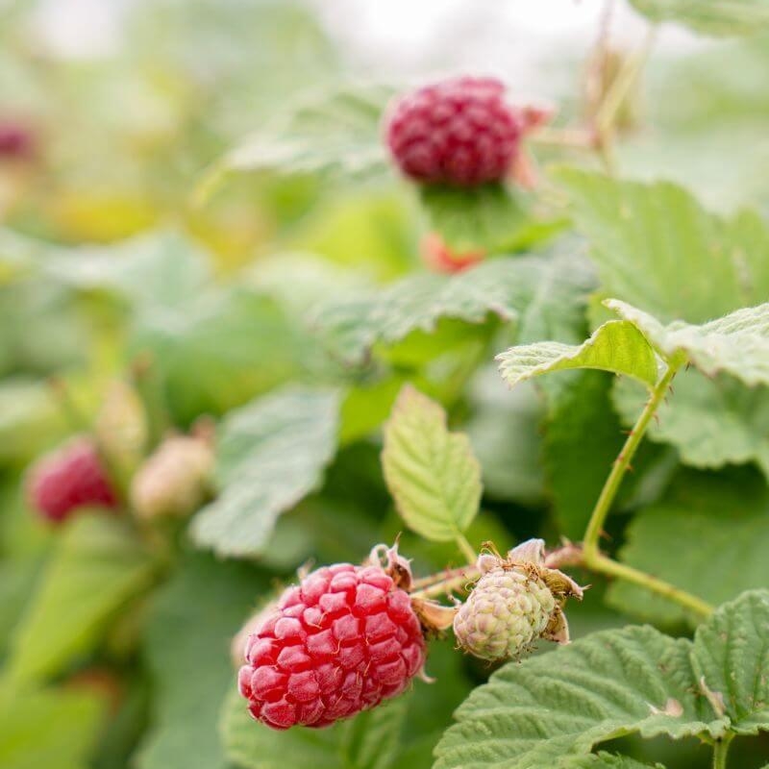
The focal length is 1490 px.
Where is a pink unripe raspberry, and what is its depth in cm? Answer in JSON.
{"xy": [333, 648], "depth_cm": 22.8}
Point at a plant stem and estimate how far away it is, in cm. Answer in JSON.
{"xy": [621, 469], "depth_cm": 23.6}
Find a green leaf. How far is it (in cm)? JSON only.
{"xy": [465, 301], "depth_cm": 28.2}
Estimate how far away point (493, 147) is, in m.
0.31
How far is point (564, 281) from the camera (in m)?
0.29
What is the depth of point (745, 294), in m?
0.28
